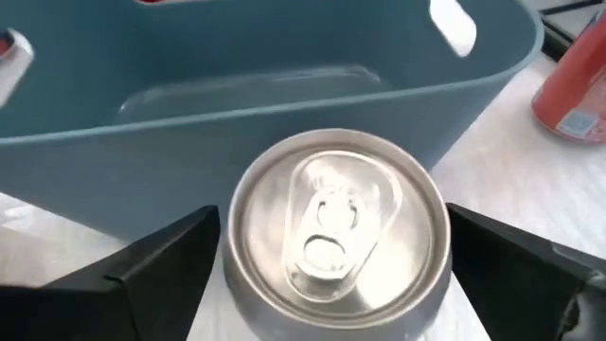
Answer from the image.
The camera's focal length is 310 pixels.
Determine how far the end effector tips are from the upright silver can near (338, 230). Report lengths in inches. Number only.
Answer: 1.0
